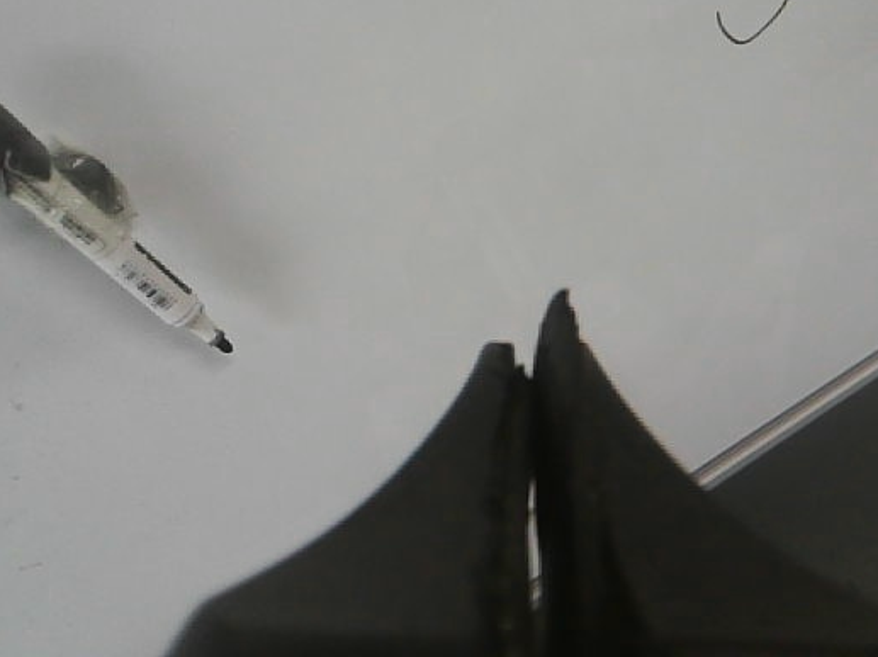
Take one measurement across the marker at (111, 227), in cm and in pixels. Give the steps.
Physical size ≈ 2.4 cm
Opposite edges: (87, 257), (130, 205)
Apparent size = √((130 - 87)² + (257 - 205)²) = 67 px
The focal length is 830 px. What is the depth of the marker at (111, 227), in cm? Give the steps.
Depth = focal length · physical size / apparent size = 830 · 2.4 / 67 = 29.7 cm
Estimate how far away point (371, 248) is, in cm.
35.9
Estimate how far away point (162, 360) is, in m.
0.34
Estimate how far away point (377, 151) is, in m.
0.35
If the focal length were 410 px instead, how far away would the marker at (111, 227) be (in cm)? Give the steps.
Depth = focal length · physical size / apparent size = 410 · 2.4 / 67 = 14.7 cm
